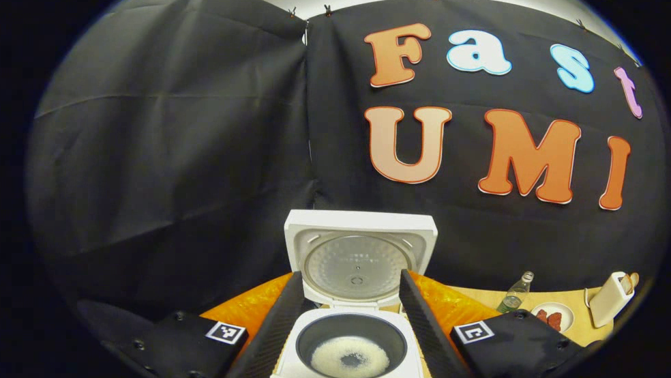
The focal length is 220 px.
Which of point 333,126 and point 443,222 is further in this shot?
point 333,126

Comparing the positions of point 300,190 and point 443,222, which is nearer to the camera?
point 443,222

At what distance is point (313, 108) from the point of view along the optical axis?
996 mm

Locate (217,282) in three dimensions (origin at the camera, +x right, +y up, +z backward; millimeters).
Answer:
(-436, -387, -651)

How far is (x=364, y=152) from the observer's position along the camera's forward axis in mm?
942

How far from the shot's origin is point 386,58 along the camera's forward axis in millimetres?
738

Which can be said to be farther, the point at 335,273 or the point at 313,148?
the point at 313,148

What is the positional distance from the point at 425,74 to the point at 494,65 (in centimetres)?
27.3

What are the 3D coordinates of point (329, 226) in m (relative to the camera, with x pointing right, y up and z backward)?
(-0.010, -0.065, -0.326)

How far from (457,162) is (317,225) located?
0.57 metres

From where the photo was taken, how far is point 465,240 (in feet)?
2.20

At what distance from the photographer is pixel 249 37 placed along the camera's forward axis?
658 millimetres

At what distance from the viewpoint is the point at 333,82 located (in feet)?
3.05

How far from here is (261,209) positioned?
2.730 ft

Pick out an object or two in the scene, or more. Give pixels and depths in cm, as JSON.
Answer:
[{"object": "white lid-up rice cooker", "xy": [350, 346], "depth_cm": 39.2}]

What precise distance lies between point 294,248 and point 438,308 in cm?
30.2

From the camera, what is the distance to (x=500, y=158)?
54.6 centimetres

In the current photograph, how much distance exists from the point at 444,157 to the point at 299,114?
26.79 inches
